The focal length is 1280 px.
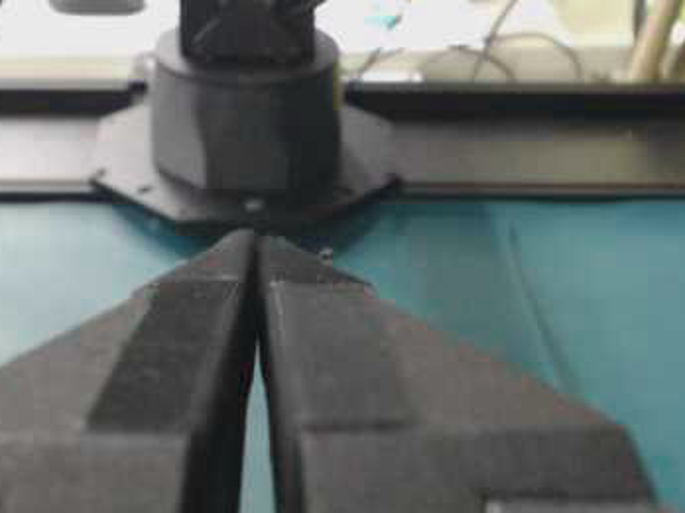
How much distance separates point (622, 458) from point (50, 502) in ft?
0.130

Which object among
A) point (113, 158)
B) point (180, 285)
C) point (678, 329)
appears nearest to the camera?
point (180, 285)

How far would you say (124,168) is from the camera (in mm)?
804

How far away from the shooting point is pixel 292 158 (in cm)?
76.4

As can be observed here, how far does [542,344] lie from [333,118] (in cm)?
19.7

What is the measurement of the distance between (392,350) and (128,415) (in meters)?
0.027

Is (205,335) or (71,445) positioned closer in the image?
(71,445)

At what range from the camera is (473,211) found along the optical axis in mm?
813

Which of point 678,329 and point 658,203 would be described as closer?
point 678,329

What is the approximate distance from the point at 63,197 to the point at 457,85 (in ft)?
1.026

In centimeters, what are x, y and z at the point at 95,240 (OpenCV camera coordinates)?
(-14.8, -0.9, 76.2)

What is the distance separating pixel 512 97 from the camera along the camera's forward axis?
94.3cm

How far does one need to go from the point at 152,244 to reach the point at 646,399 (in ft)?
0.974

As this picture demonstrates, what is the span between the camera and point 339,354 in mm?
113

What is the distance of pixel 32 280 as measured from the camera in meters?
0.720

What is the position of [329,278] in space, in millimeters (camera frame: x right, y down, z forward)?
(-1, 2, 136)

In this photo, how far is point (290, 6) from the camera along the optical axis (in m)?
0.706

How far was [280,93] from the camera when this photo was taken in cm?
73.4

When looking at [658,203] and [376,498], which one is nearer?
[376,498]

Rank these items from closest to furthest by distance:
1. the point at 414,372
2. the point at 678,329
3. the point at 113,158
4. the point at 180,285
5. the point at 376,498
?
the point at 376,498 → the point at 414,372 → the point at 180,285 → the point at 678,329 → the point at 113,158

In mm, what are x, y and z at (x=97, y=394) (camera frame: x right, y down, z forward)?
(-19, 11, 101)

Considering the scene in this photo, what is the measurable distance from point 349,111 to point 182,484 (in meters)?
0.818

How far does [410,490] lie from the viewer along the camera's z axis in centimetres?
8.8
